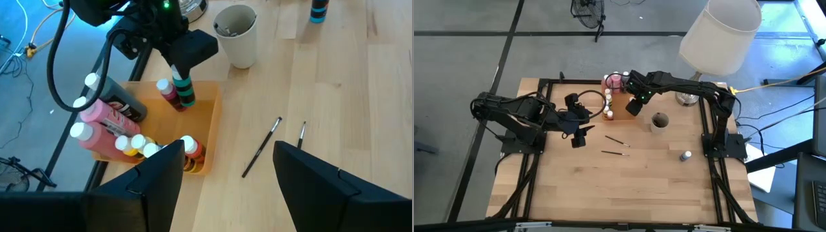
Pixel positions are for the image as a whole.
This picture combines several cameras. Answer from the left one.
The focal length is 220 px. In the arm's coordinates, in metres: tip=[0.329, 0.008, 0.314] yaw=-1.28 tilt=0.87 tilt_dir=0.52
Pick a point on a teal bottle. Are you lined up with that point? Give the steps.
Teal bottle: at (184, 90)
Where the gripper would land, going straight down: (262, 207)
Error right in the image ~ -0.118 m
Error up in the image ~ 0.198 m
Image right, in the arm's axes = (cos(yaw), sin(yaw)) = (cos(-1.28), sin(-1.28)) = (0.287, -0.958)
Image up, in the arm's axes = (-sin(yaw), cos(yaw)) = (0.958, 0.287)
Move = error right * image right + error up * image up = -0.118 * (0.287, -0.958) + 0.198 * (0.958, 0.287) = (0.156, 0.170) m
New position = tip + move = (0.329, 0.008) + (0.156, 0.170) = (0.485, 0.178) m
Distance to move = sqrt(0.156**2 + 0.170**2) = 0.231 m
Lined up (within 0.02 m)? 0.231 >= 0.02, so no
